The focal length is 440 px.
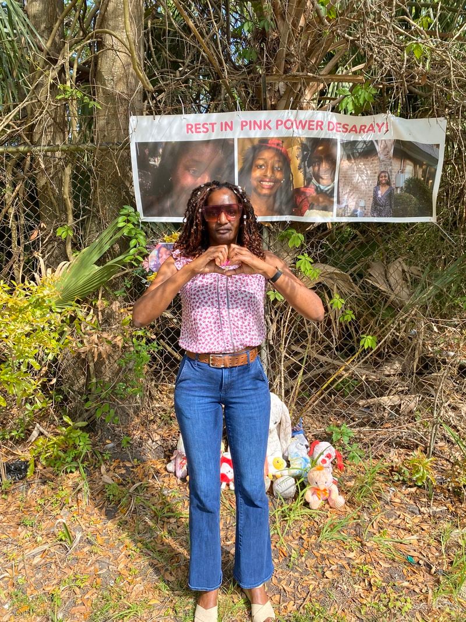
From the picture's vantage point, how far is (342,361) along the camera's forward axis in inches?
133

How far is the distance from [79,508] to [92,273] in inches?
57.9

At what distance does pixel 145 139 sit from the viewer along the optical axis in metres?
2.87

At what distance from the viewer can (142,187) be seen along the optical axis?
9.64 feet

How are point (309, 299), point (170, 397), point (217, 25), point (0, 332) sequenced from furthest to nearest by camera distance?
point (170, 397), point (217, 25), point (0, 332), point (309, 299)

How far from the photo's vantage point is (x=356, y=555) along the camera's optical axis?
2.43 metres

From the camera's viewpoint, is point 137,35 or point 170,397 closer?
point 137,35

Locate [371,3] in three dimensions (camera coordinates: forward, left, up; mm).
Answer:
(2543, -798, 1767)

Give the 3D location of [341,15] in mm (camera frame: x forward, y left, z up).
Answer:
(2594, -633, 1731)

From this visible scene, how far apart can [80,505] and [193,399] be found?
1.49m

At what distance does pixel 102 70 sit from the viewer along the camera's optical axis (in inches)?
119

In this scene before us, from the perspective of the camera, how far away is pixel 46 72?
9.77ft

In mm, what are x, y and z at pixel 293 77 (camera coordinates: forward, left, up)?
(2670, -367, 1409)

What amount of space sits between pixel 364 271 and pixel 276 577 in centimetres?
207

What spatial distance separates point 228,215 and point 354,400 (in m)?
2.33

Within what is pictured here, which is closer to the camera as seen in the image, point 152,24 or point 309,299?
point 309,299

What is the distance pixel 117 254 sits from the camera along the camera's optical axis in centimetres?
317

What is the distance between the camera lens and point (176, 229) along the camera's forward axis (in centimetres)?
315

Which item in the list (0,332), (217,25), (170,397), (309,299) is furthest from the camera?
(170,397)

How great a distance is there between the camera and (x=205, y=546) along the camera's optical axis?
196 cm

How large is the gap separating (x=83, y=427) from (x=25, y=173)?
6.24 ft

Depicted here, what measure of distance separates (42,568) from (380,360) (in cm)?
262

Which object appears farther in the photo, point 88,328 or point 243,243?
point 88,328
